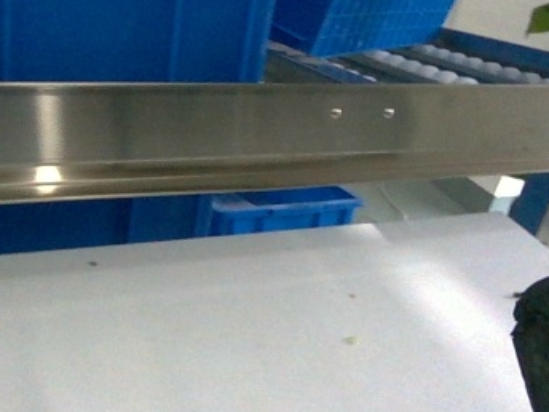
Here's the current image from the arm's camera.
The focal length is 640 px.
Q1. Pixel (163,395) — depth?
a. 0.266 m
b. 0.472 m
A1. b

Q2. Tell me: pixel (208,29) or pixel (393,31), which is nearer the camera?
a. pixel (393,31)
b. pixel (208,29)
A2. b

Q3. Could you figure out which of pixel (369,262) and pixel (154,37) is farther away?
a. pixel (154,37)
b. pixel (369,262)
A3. b

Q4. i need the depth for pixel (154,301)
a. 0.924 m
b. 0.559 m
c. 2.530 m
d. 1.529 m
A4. b

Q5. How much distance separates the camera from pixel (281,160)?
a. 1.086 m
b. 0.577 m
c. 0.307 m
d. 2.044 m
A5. b

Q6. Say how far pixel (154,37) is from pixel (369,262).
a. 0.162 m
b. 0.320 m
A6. b

